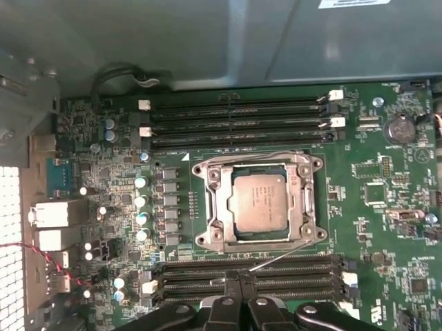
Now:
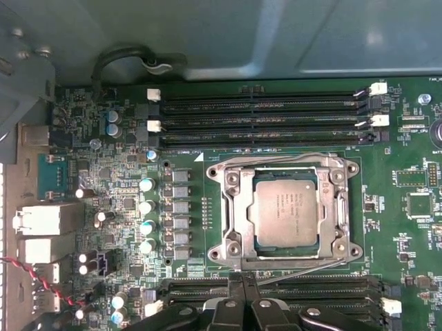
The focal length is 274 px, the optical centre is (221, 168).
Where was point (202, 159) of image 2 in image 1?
[188, 159]
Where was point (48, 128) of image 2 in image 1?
[55, 136]
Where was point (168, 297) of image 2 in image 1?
[162, 277]
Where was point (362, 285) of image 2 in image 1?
[327, 263]
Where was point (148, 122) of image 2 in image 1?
[140, 128]
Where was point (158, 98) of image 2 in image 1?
[148, 107]
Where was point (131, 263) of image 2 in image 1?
[130, 250]
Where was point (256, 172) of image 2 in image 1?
[234, 168]
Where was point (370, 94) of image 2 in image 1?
[329, 100]
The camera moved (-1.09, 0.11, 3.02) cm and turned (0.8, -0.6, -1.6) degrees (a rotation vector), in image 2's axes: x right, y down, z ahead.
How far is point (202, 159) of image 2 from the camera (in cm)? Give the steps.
Match in image 1: (188, 159)
Lens distortion: small
Corrected for the turn = (188, 159) rotated by (-0.8, 0.6, 1.6) degrees = (191, 162)
Parallax in x = 191 - 202 = -11 px
Pixels from centre = 191 - 221 = -30 px
Depth = (focal length * move right - pixels from centre * move ahead) / parallax = (274 * (-1.09) - (-30) * 3.02) / (-11) = (-298.66 - (-90.6)) / (-11) = -208.06 / (-11) = 18.9 cm
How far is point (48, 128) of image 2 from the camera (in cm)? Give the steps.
Match in image 1: (55, 136)
Lens distortion: small
Corrected for the turn = (55, 136) rotated by (-0.8, 0.6, 1.6) degrees = (60, 136)
Parallax in x = 60 - 48 = 12 px
Pixels from centre = 60 - 221 = -161 px
Depth = (focal length * move right - pixels from centre * move ahead) / parallax = (274 * (-1.09) - (-161) * 3.02) / 12 = (-298.66 - (-486.22)) / 12 = 187.56 / 12 = 15.6 cm
